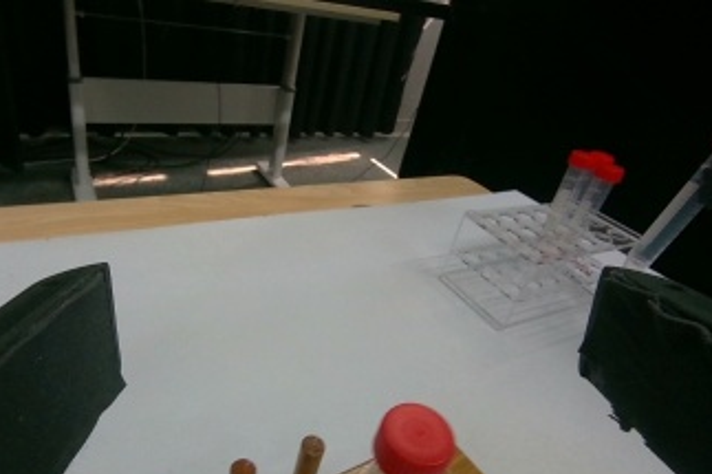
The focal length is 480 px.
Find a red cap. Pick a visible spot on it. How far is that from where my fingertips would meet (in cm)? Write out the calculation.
Where the fingertips would meet: pixel (345, 297), depth ≈ 11.4 cm
Red cap: pixel (413, 446), depth ≈ 12.7 cm
Ahead = object depth - fingertip depth = 12.7 - 11.4 = 1.3 cm
Right of the fingertips ≈ 1.9 cm
Down from the fingertips ≈ 4.1 cm
Straight-line distance = √(ahead² + right² + down²) = √(1.3² + 1.9² + 4.1²) = 4.7 cm
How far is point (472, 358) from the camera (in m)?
0.365
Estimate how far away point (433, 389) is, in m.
0.332
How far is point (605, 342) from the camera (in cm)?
8.2
